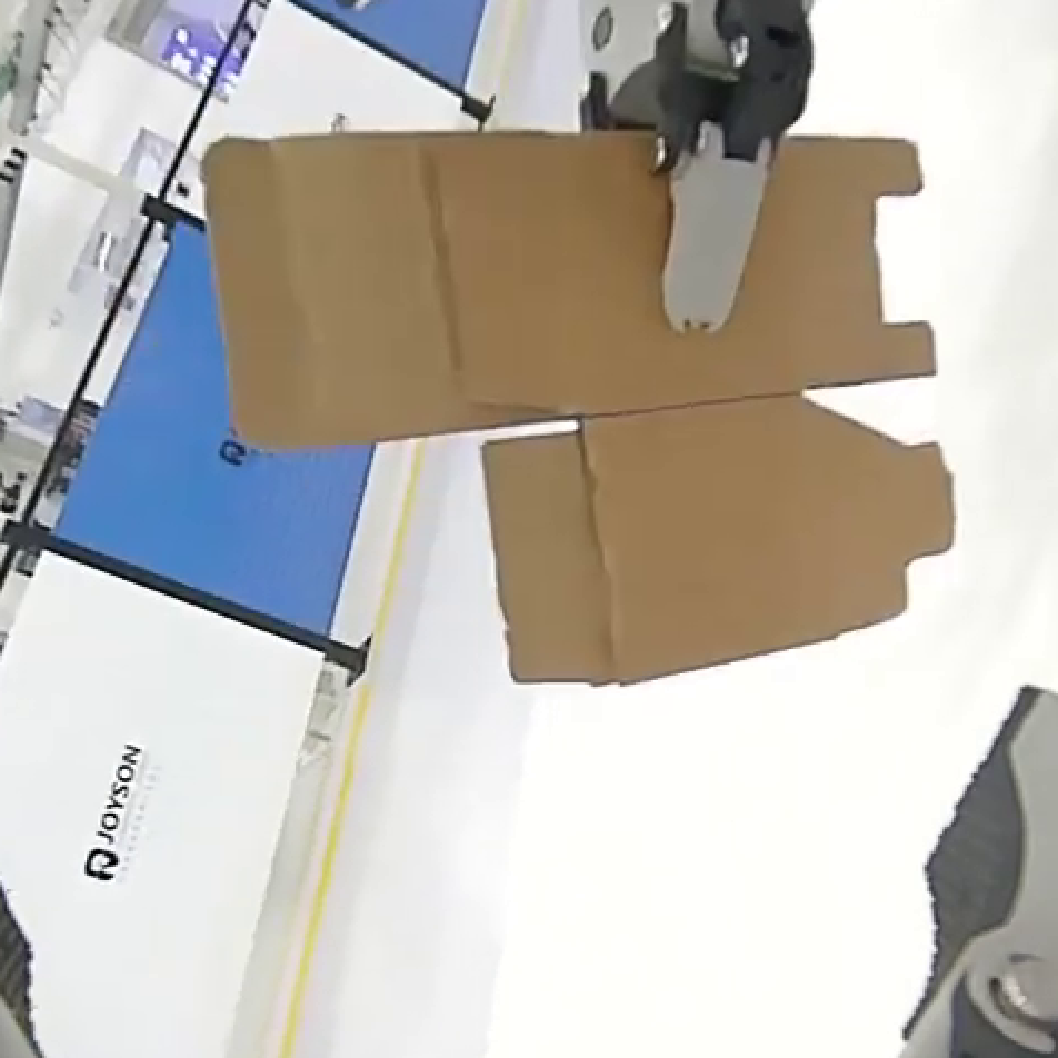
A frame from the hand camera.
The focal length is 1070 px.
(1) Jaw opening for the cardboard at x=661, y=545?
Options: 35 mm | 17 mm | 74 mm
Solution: 74 mm
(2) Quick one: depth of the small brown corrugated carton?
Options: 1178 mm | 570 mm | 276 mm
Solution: 276 mm
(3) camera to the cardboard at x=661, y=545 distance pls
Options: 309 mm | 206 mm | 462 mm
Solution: 309 mm
